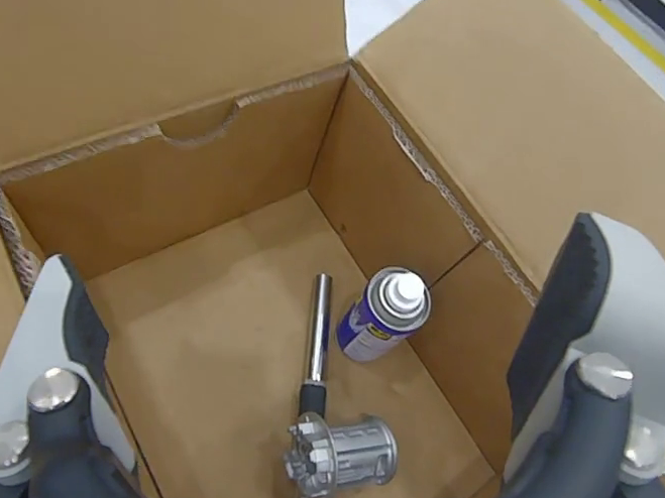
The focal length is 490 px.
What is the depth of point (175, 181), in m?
0.328
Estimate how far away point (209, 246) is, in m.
0.404
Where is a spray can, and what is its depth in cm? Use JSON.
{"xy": [385, 315], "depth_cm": 30.2}
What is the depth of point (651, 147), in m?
0.260
